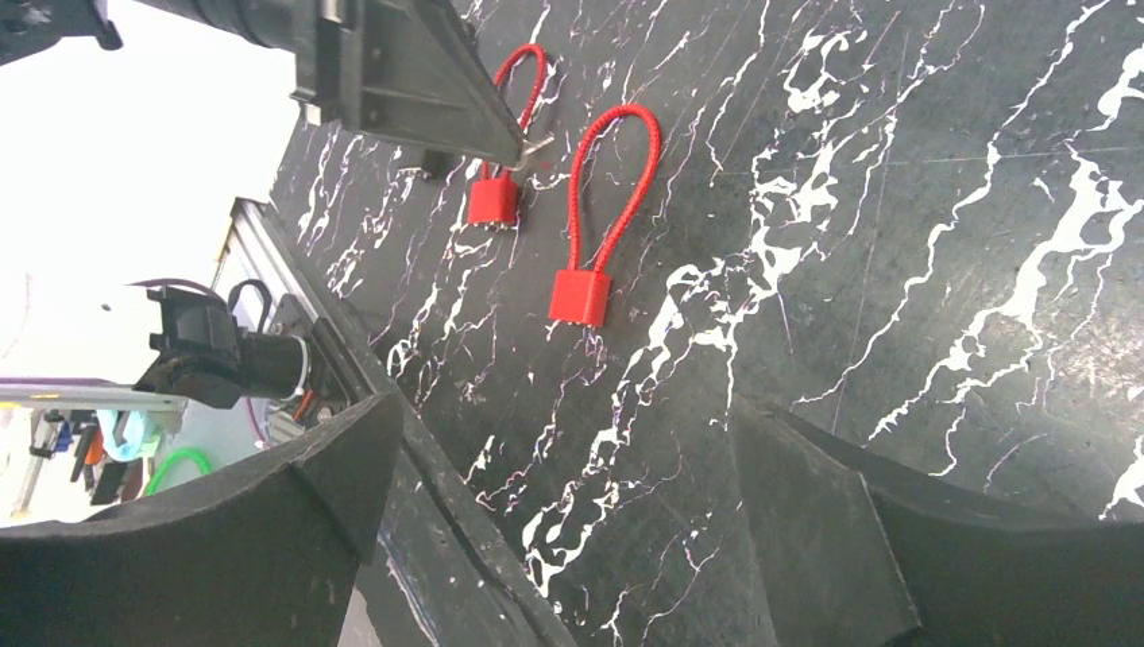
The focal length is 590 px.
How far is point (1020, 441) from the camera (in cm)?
21.8
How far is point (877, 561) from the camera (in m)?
0.076
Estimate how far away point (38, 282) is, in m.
0.404
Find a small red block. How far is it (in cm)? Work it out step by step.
Location: (582, 286)
Edge pixels: (553, 292), (605, 301)
Size in the image = √((605 - 553)² + (301 - 292)²) = 53 px
True size ≈ 3.3 cm
Distance = focal length · true size / size in the image = 590 · 3.3 / 53 = 36.7 cm
